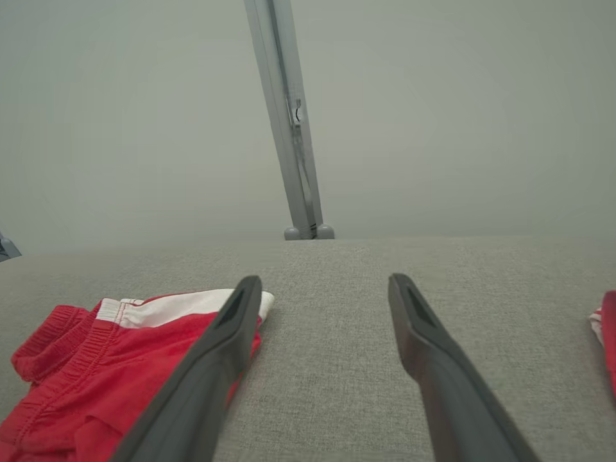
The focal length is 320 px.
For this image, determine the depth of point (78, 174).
81.5 centimetres

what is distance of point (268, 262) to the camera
38.5 centimetres

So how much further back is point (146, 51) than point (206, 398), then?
56.2 centimetres

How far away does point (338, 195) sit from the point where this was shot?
68.7 centimetres

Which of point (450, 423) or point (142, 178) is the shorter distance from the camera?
point (450, 423)

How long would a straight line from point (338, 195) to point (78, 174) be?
65.2 centimetres

